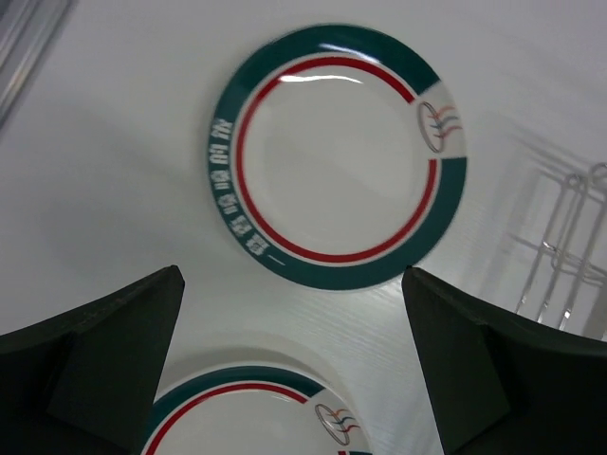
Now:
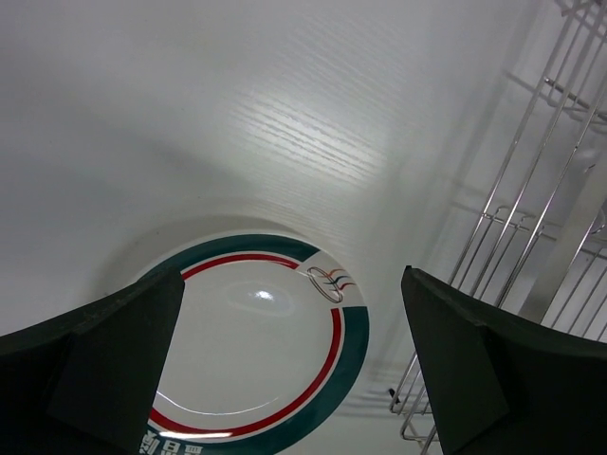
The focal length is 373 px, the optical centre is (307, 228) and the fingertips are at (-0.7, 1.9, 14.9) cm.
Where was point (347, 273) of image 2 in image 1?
[353, 415]
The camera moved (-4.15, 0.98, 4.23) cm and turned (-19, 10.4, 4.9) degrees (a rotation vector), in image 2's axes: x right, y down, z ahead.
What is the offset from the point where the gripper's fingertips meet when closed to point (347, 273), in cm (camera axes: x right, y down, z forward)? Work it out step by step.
Match in image 1: (353, 415)
Lens distortion: small
With the camera's turn undone = (353, 415) rotated by (19, -10.4, -4.9) degrees = (293, 276)
Shift in x = 293 - 347 = -54 px
Pixels from centre = 293 - 307 = -14 px
Depth = (focal length * move right - pixels from centre * move ahead) / shift = (373 * (-4.15) - (-14) * 4.23) / (-54) = (-1547.95 - (-59.22)) / (-54) = -1488.73 / (-54) = 27.6 cm
Right of the camera = (x - centre x) * depth / focal length = (347 - 307) * 27.6 / 373 = 3.0 cm
Down from the camera = (y - centre y) * depth / focal length = (273 - 228) * 27.6 / 373 = 3.3 cm
Offset = (right, down, depth) - fingertips = (3.0, 3.3, 27.6) - (-0.7, 1.9, 14.9) = (3.7, 1.4, 12.7) cm
Would closing now pinch that exact spot? no
